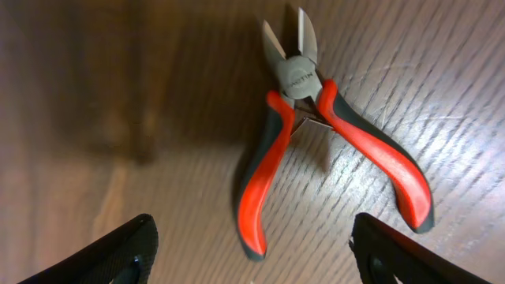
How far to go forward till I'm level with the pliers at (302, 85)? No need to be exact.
roughly 2 cm
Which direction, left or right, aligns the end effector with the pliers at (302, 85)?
right
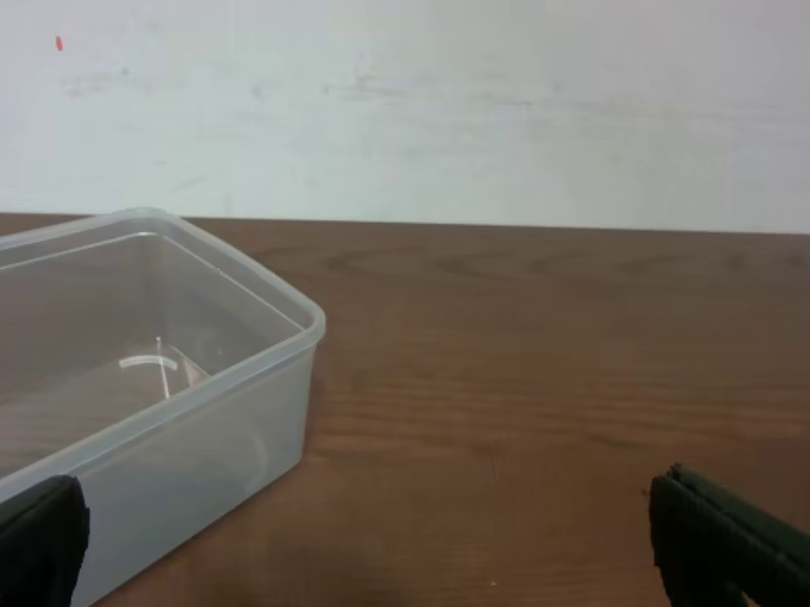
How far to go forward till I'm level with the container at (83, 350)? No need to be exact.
roughly 24 cm
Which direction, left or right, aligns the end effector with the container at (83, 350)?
left
